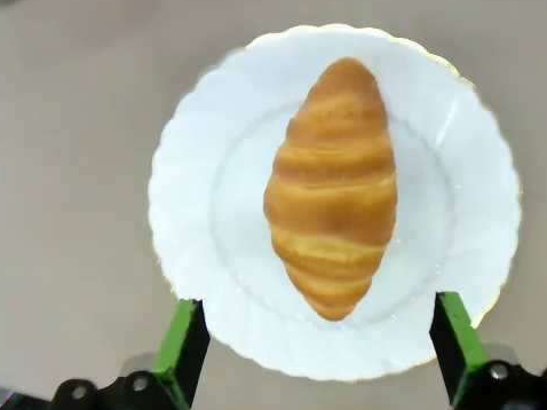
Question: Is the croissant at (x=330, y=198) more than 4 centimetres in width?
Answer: yes

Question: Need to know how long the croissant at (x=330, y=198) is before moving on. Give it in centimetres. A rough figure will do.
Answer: roughly 12 centimetres

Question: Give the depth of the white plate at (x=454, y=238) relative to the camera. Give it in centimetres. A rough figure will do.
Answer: roughly 23 centimetres

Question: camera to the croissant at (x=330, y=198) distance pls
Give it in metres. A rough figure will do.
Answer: roughly 0.19 metres

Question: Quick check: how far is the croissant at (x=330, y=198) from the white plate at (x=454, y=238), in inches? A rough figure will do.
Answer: roughly 3 inches

